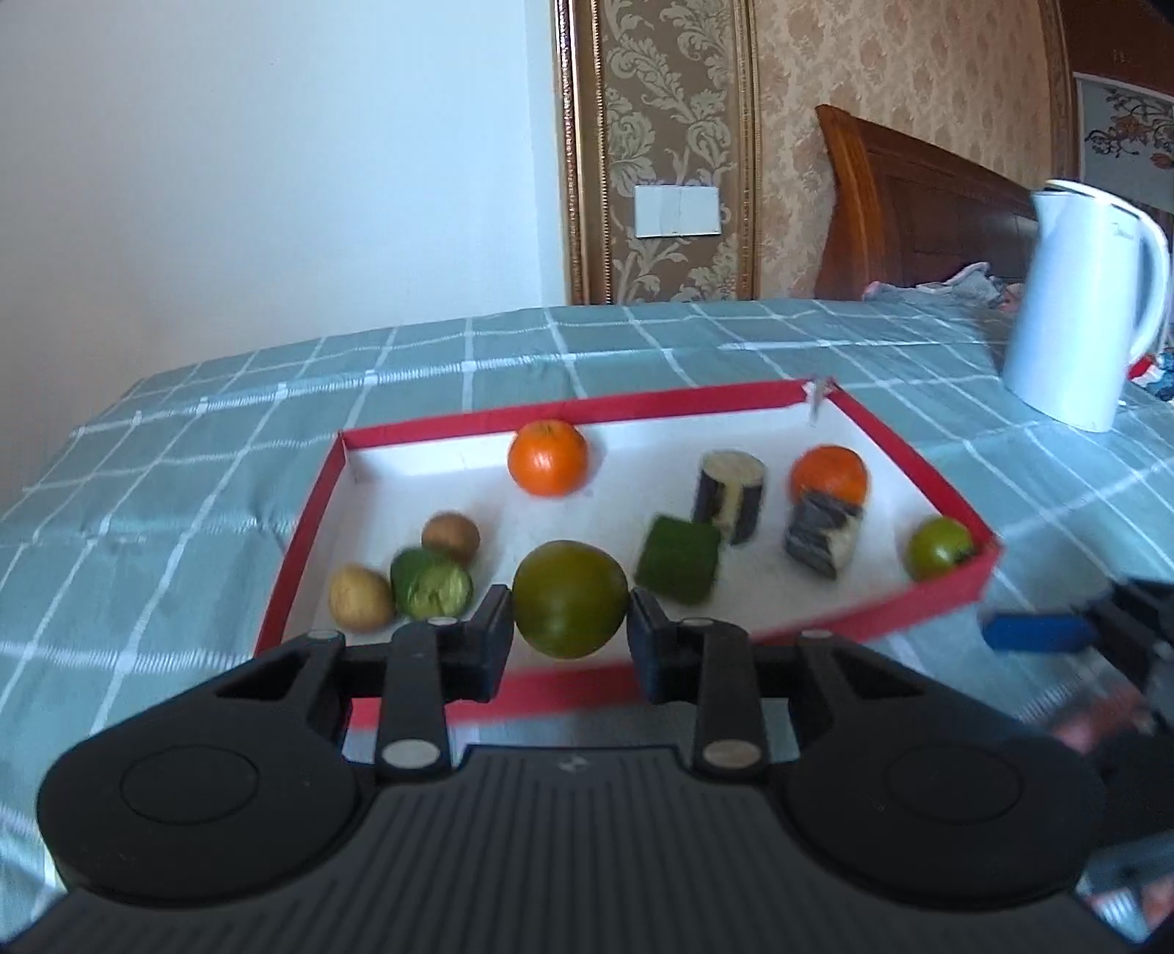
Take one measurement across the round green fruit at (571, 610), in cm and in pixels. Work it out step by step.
Actual size ≈ 3.2 cm
Edge pixels: (571, 541), (571, 659)
Size in pixels = 659 - 541 = 118 px
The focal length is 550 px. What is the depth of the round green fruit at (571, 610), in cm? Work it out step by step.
Depth = focal length * actual size / size in pixels = 550 * 3.2 / 118 = 14.9 cm
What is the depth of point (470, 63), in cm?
66.9
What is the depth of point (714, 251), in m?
0.909
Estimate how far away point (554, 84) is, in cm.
67.4
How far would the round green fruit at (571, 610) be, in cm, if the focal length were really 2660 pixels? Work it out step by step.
Depth = focal length * actual size / size in pixels = 2660 * 3.2 / 118 = 72.1 cm
